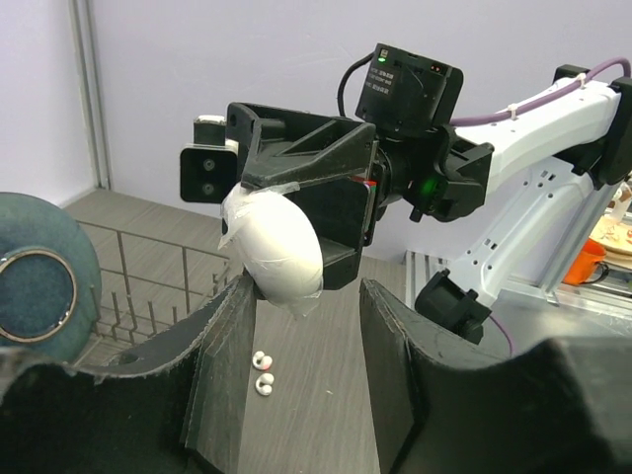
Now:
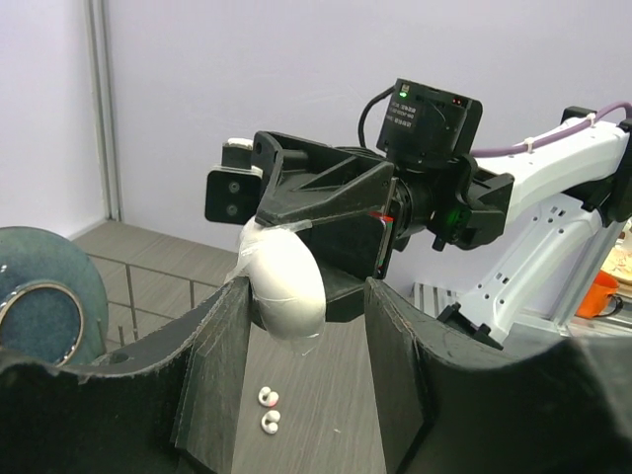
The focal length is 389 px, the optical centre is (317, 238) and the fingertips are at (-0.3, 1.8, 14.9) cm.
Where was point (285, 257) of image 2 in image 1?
[278, 217]
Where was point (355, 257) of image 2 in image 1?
[341, 224]
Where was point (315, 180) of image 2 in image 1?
[297, 144]
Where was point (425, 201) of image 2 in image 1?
[403, 171]
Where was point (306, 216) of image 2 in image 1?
[293, 178]
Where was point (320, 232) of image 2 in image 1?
[305, 199]
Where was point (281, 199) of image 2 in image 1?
[265, 164]
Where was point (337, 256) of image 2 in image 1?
[322, 224]
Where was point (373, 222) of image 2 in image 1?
[357, 187]
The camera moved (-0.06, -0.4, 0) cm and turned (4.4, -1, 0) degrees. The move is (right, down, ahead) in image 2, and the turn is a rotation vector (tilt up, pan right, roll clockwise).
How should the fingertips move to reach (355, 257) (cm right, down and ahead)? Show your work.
In image 1: (341, 224)
Lens distortion: small
Without the rotation = (341, 224) rotated by (-4.4, 1, 0) degrees = (348, 254)
Disparity in x = 348 - 355 = -7 px, too small to triangulate
Depth by eye: about 22.2 cm
Right of the camera = (x - centre x) * depth / focal length = (355 - 317) * 22.2 / 389 = 2.2 cm
Down from the camera = (y - centre y) * depth / focal length = (257 - 238) * 22.2 / 389 = 1.1 cm
Offset = (right, down, depth) - fingertips = (2.2, 1.1, 22.2) - (-0.3, 1.8, 14.9) = (2.5, -0.7, 7.3) cm
Between the fingers? no
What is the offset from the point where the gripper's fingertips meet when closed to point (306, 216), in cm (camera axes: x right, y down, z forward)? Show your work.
In image 1: (293, 178)
Lens distortion: small
Without the rotation = (293, 178) rotated by (-4.4, 1, 0) degrees = (300, 208)
Disparity in y = 208 - 216 = -8 px, too small to triangulate
Depth by eye: about 15.8 cm
Right of the camera = (x - centre x) * depth / focal length = (306 - 317) * 15.8 / 389 = -0.4 cm
Down from the camera = (y - centre y) * depth / focal length = (216 - 238) * 15.8 / 389 = -0.9 cm
Offset = (right, down, depth) - fingertips = (-0.4, -0.9, 15.8) - (-0.3, 1.8, 14.9) = (-0.1, -2.7, 0.9) cm
Between the fingers? no
